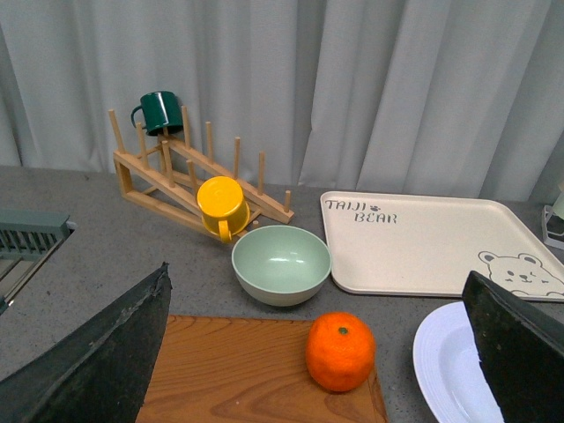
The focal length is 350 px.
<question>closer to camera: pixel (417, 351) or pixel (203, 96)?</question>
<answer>pixel (417, 351)</answer>
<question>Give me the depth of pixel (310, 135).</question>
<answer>approximately 680 mm</answer>
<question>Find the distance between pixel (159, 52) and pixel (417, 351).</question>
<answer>approximately 639 mm</answer>
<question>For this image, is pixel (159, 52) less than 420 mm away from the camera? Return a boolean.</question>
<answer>false</answer>
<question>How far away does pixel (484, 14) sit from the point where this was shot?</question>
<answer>approximately 572 mm</answer>
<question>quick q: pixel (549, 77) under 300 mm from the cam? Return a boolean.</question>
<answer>false</answer>
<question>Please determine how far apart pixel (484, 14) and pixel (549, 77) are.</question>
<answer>approximately 184 mm</answer>
